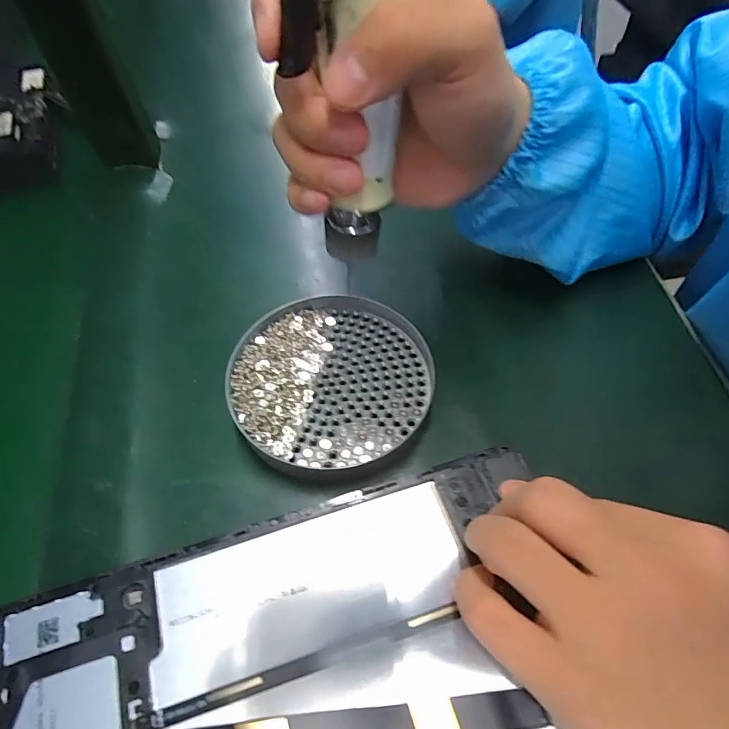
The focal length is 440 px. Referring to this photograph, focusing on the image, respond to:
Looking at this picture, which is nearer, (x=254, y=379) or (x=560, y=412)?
(x=254, y=379)

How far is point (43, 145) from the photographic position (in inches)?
15.02

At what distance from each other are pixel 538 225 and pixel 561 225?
0.012 meters

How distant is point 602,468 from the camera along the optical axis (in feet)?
0.897

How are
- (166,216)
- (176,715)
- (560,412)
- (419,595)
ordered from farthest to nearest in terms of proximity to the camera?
(419,595), (166,216), (560,412), (176,715)

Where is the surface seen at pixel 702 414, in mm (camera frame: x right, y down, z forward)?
(200, 33, 264)

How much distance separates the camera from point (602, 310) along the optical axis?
1.001 feet

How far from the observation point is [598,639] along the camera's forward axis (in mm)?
127

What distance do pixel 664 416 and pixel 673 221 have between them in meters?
0.124

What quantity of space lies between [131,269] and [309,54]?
22.4 centimetres

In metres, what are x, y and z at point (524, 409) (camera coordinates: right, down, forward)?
(0.109, 0.034, 0.303)

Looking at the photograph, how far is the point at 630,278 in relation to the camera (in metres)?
0.302

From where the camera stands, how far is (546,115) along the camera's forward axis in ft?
0.691

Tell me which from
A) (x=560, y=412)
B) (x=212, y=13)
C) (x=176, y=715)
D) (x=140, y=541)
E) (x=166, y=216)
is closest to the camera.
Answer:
(x=176, y=715)

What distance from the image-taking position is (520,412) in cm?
30.3

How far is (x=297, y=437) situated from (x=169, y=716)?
0.130 m

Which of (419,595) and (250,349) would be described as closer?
(250,349)

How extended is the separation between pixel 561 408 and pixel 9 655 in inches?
12.41

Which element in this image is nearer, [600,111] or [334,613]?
[600,111]

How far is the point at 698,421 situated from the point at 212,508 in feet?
0.929

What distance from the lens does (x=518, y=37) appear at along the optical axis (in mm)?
611

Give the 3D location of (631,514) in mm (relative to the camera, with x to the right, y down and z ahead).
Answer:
(94, 54, 151)

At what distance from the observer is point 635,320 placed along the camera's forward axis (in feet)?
0.978
